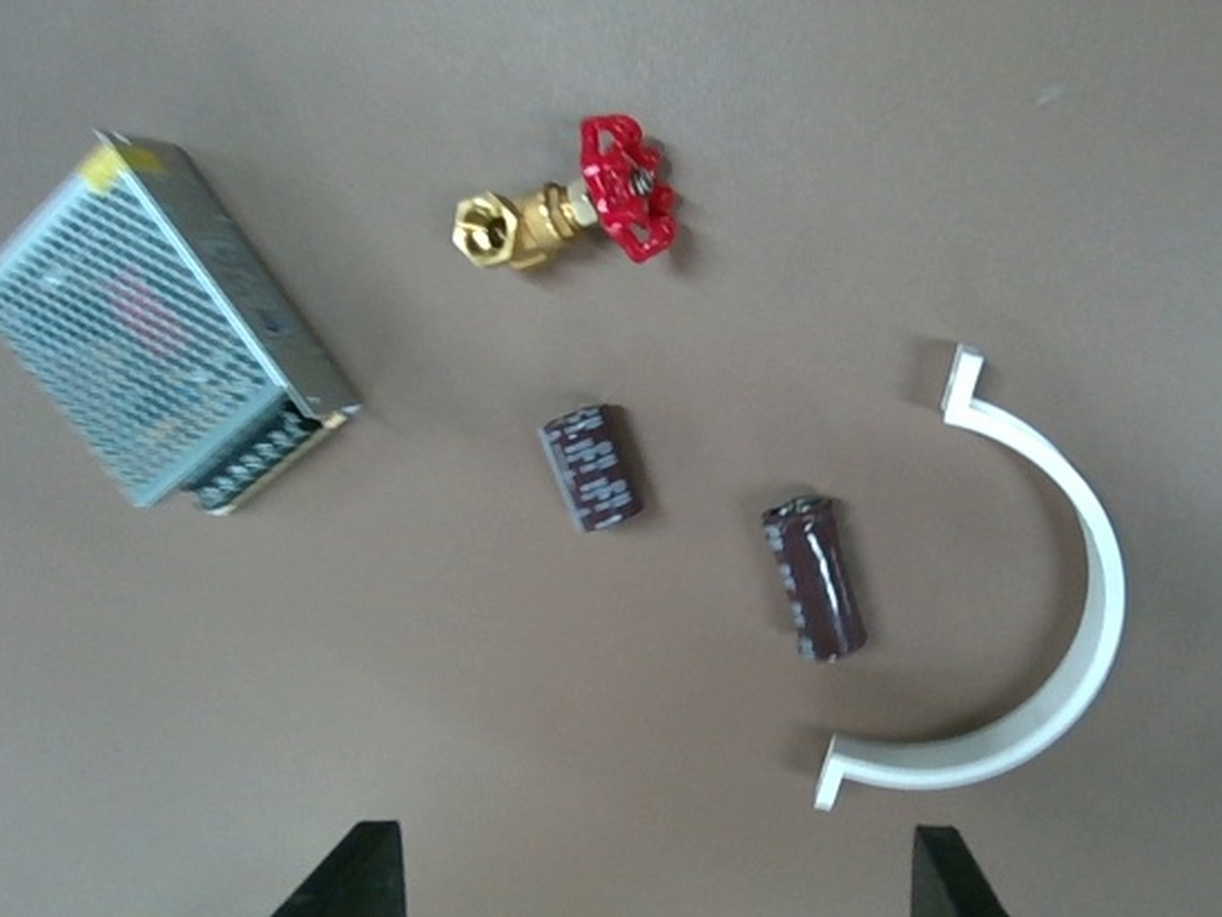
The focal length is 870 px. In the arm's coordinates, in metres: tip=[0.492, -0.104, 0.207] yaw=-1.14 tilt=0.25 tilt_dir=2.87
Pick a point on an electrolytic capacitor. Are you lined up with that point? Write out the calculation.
Electrolytic capacitor: pixel (801, 529)
Where the gripper would land: (771, 551)
Error right in the picture ≈ 0.014 m
Error up in the picture ≈ 0.016 m
Picture right, in the arm's axes = (cos(yaw), sin(yaw)) = (cos(-1.14), sin(-1.14)) = (0.418, -0.909)
Picture up, in the arm's axes = (-sin(yaw), cos(yaw)) = (0.909, 0.418)
Move = error right · picture right + error up · picture up = 0.014 · (0.418, -0.909) + 0.016 · (0.909, 0.418) = (0.020, -0.006) m
Goal = tip + move = (0.492, -0.104) + (0.020, -0.006) = (0.512, -0.110) m
Distance to move = √(0.020² + (-0.006)²) = 0.021 m
Lined up (within 0.02 m)? 0.021 ≥ 0.02, so no
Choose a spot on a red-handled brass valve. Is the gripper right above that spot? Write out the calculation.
Red-handled brass valve: pixel (623, 195)
Where the gripper would land: (771, 551)
Error right in the picture ≈ -0.045 m
Error up in the picture ≈ 0.139 m
Picture right, in the arm's axes = (cos(yaw), sin(yaw)) = (cos(-1.14), sin(-1.14)) = (0.418, -0.909)
Picture up, in the arm's axes = (-sin(yaw), cos(yaw)) = (0.909, 0.418)
Move = error right · picture right + error up · picture up = -0.045 · (0.418, -0.909) + 0.139 · (0.909, 0.418) = (0.108, 0.099) m
Goal = tip + move = (0.492, -0.104) + (0.108, 0.099) = (0.600, -0.005) m
Distance to move = √(0.108² + 0.099²) = 0.147 m
Lined up (within 0.02 m)? 0.147 ≥ 0.02, so no
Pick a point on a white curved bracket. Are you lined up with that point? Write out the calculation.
White curved bracket: pixel (964, 759)
Where the gripper would land: (771, 551)
Error right in the picture ≈ 0.083 m
Error up in the picture ≈ -0.083 m
Picture right, in the arm's axes = (cos(yaw), sin(yaw)) = (cos(-1.14), sin(-1.14)) = (0.418, -0.909)
Picture up, in the arm's axes = (-sin(yaw), cos(yaw)) = (0.909, 0.418)
Move = error right · picture right + error up · picture up = 0.083 · (0.418, -0.909) + (-0.083) · (0.909, 0.418) = (-0.041, -0.110) m
Goal = tip + move = (0.492, -0.104) + (-0.041, -0.110) = (0.451, -0.214) m
Distance to move = √((-0.041)² + (-0.110)²) = 0.117 m
Lined up (within 0.02 m)? 0.117 ≥ 0.02, so no
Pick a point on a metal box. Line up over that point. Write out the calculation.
Metal box: pixel (137, 302)
Where the gripper would land: (771, 551)
Error right in the picture ≈ -0.253 m
Error up in the picture ≈ 0.108 m
Picture right, in the arm's axes = (cos(yaw), sin(yaw)) = (cos(-1.14), sin(-1.14)) = (0.418, -0.909)
Picture up, in the arm's axes = (-sin(yaw), cos(yaw)) = (0.909, 0.418)
Move = error right · picture right + error up · picture up = -0.253 · (0.418, -0.909) + 0.108 · (0.909, 0.418) = (-0.008, 0.275) m
Goal = tip + move = (0.492, -0.104) + (-0.008, 0.275) = (0.484, 0.171) m
Distance to move = √((-0.008)² + 0.275²) = 0.275 m
Lined up to begin with (within 0.02 m)? 0.275 ≥ 0.02, so no
